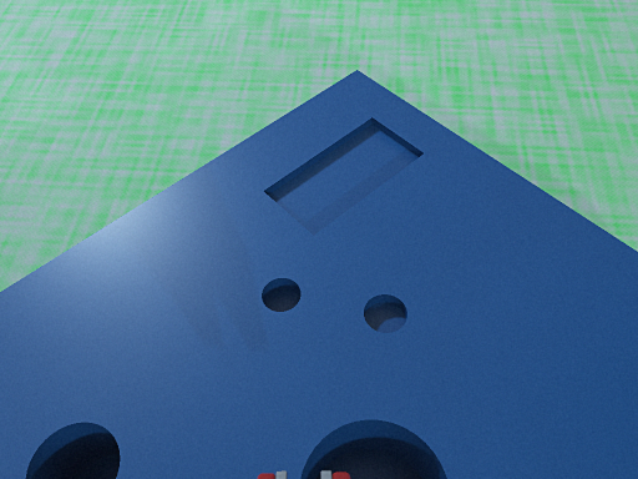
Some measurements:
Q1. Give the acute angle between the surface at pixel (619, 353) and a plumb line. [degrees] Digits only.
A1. 90

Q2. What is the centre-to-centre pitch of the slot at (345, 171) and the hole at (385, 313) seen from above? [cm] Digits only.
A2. 5.8

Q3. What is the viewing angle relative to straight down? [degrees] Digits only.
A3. 36

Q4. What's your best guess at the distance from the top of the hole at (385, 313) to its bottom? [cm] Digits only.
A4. 0.5

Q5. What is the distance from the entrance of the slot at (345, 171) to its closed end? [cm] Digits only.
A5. 0.4

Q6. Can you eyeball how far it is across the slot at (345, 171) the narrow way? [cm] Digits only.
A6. 2.7

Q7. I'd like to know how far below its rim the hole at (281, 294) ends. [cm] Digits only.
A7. 0.7

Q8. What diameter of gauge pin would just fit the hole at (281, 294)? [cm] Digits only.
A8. 1.2

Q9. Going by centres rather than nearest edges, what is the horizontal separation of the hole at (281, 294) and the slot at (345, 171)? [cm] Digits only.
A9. 5.5

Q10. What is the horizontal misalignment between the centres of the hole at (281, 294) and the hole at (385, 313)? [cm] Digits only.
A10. 3.2

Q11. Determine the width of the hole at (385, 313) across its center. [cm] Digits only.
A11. 1.3

